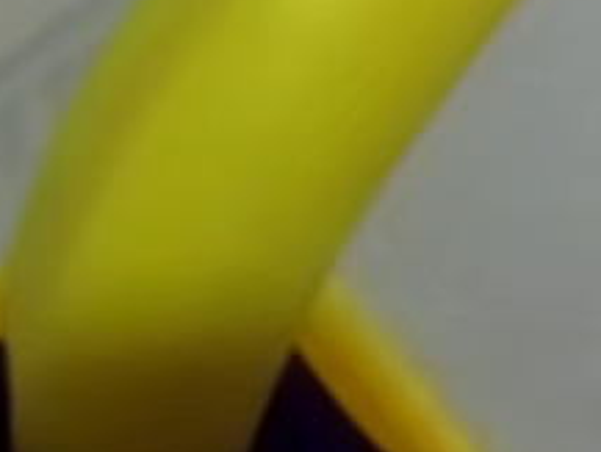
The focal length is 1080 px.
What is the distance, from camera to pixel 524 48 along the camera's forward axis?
419 millimetres

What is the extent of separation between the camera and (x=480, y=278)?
400 millimetres

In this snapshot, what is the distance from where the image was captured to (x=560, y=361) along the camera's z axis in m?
0.387

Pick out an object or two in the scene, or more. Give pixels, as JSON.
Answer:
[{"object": "yellow woven basket", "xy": [416, 422]}, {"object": "curved yellow toy banana", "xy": [292, 117]}]

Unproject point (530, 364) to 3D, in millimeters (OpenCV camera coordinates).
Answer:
(86, 51, 389)

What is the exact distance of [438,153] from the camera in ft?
1.361

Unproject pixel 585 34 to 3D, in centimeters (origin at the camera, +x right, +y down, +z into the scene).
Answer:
(11.6, -7.5, 41.6)

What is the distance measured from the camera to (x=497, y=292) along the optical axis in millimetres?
398

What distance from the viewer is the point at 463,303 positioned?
39.9 cm

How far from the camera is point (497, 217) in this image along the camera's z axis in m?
0.405

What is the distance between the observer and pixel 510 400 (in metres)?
0.387
